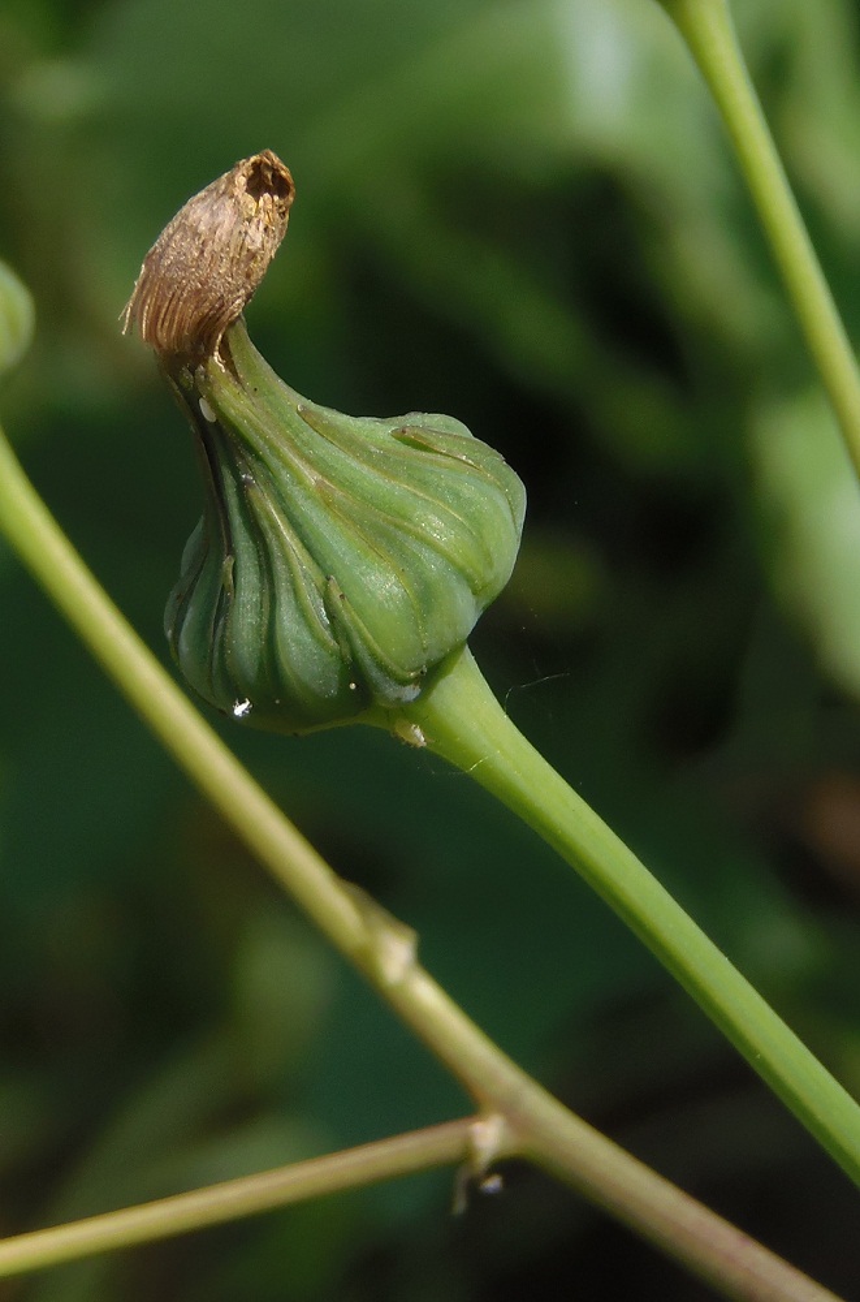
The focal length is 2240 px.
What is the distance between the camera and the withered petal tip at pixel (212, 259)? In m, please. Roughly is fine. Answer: I'd estimate 0.06 m.
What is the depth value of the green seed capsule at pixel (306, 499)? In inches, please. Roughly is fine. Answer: Depth: 2 in.
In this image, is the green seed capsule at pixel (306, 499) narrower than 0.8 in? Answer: yes
